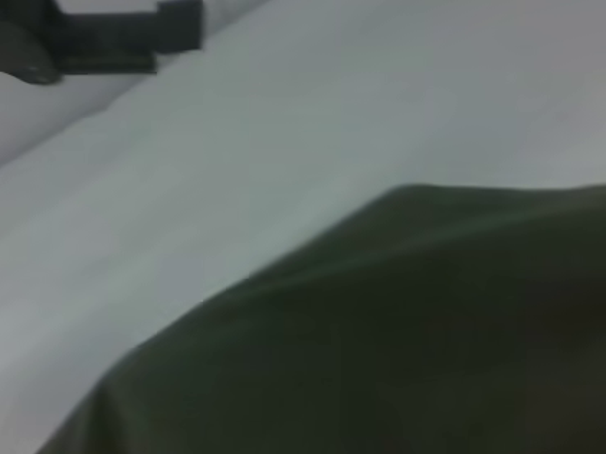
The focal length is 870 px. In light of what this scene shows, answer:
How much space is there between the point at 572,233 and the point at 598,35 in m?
0.26

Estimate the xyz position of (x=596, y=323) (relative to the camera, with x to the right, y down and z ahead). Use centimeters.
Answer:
(10.4, 3.5, 31.9)

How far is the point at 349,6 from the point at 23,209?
0.40m

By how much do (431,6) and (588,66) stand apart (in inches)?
10.85

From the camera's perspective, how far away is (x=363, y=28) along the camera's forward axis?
81.7cm

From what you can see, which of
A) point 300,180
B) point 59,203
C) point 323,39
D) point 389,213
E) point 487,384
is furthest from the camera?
point 323,39

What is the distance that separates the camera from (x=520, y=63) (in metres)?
0.58

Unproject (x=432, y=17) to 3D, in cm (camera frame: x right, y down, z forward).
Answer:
(11.0, -17.8, 75.3)

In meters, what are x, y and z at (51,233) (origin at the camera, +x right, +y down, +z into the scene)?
(-0.188, 0.005, 0.643)

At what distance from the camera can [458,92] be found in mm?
581

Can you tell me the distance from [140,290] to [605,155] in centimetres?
25.7

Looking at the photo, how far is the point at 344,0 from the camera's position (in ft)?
3.09

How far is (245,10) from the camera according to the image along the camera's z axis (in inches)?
43.53

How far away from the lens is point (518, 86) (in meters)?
0.55

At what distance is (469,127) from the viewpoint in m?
0.52

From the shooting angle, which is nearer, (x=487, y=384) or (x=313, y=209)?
(x=487, y=384)

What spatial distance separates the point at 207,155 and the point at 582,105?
284mm

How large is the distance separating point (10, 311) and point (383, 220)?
9.88 inches

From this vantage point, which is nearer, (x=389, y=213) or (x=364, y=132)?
(x=389, y=213)

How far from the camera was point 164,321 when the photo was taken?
452mm

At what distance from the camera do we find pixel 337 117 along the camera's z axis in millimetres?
627

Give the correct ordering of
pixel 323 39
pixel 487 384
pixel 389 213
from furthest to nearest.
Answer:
pixel 323 39 > pixel 389 213 > pixel 487 384
